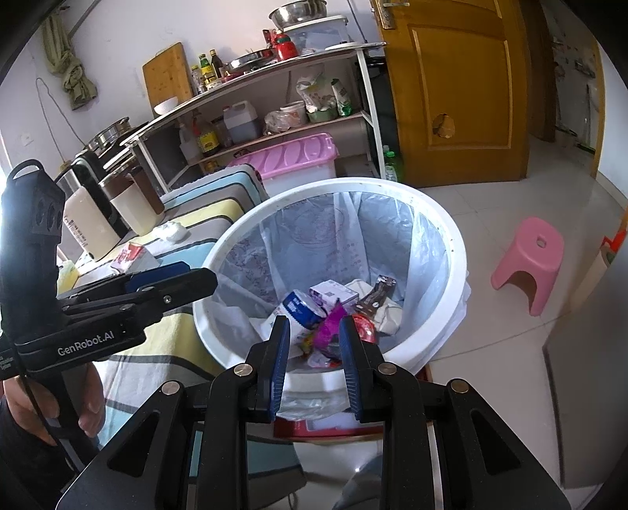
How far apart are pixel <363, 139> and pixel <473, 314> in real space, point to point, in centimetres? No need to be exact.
About 106 cm.
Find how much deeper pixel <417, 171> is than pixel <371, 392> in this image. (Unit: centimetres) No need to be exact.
About 96 cm.
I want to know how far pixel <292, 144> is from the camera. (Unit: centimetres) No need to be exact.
About 105 cm.
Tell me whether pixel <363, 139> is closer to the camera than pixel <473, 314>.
No.
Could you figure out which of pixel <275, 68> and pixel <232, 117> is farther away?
Pixel <232, 117>.
